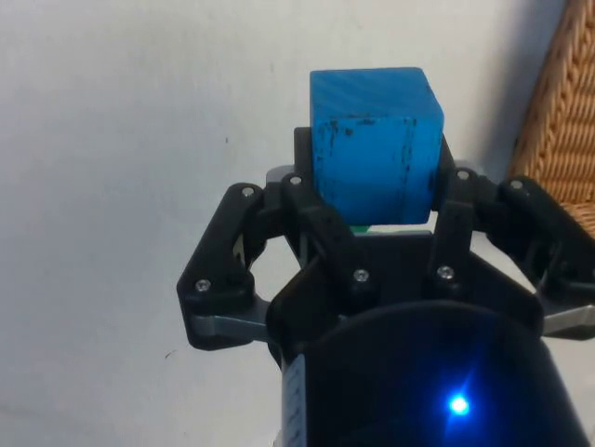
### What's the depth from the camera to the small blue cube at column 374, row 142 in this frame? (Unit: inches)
7.1

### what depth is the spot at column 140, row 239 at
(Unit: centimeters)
50.2

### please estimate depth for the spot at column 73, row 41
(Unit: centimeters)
40.4

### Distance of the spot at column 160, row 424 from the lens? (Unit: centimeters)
63.9

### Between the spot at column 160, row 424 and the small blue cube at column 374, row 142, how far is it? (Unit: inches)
21.6

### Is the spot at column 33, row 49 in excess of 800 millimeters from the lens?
Nope

